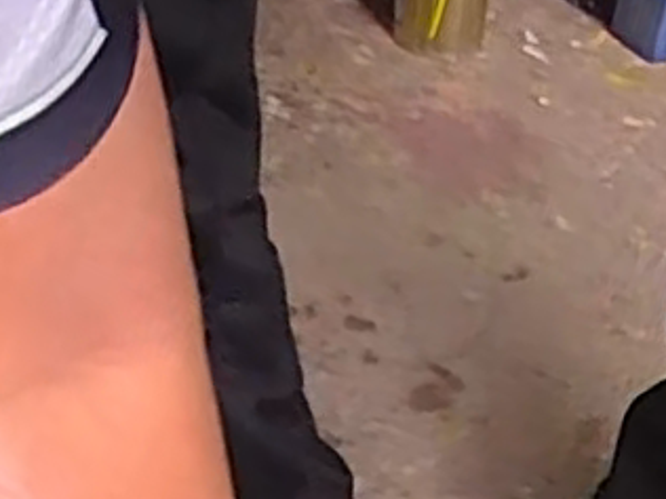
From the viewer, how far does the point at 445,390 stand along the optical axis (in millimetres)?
1017

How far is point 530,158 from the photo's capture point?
4.231 ft

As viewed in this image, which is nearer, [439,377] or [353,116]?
[439,377]

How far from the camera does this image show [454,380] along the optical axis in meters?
1.026

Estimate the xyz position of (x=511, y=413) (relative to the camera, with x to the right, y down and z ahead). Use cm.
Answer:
(14.2, 13.2, 100.4)

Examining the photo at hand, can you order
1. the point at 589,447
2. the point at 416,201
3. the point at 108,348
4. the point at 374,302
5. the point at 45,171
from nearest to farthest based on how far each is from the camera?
the point at 45,171, the point at 108,348, the point at 589,447, the point at 374,302, the point at 416,201

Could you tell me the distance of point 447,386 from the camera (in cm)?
102.1

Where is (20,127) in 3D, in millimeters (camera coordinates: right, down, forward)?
(-69, -27, 288)

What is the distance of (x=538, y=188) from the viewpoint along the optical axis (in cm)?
124.3

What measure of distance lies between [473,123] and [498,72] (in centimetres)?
11.5

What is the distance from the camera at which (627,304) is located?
1.107 meters

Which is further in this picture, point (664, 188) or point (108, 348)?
point (664, 188)

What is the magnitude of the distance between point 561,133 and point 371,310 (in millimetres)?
367

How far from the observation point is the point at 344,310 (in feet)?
3.476

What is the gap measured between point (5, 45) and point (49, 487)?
11.8 centimetres

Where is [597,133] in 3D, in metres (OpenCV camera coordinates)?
(0.282, -0.124, 1.334)

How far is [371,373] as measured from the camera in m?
1.017

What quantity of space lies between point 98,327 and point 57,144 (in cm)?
5.9

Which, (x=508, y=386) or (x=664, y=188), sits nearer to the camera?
(x=508, y=386)

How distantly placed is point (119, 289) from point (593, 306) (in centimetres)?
83.2

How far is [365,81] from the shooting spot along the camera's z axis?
1382mm

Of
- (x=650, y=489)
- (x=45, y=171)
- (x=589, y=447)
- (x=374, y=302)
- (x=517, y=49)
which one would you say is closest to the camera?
(x=45, y=171)

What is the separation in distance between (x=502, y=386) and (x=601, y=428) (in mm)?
89
